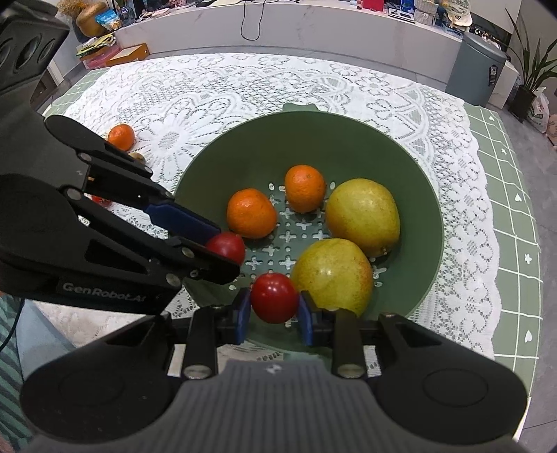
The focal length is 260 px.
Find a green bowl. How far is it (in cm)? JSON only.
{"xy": [256, 153], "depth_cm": 23.6}
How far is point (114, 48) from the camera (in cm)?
142.0
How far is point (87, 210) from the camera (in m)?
0.09
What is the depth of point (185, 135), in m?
0.34
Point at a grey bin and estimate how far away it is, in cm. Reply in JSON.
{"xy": [461, 85], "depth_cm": 90.6}
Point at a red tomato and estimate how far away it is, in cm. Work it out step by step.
Pixel: (273, 296)
Edges: (274, 273), (274, 323)
Apparent size = 323 − 273 = 50 px
Actual size ≈ 2.8 cm
Distance = focal length × actual size ÷ apparent size = 260 × 2.8 ÷ 50 = 14.6 cm
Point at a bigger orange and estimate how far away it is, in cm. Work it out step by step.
Pixel: (250, 213)
Edges: (228, 202), (275, 225)
Apparent size = √((275 − 228)² + (225 − 202)²) = 52 px
Actual size ≈ 4.6 cm
Distance = focal length × actual size ÷ apparent size = 260 × 4.6 ÷ 52 = 23.0 cm
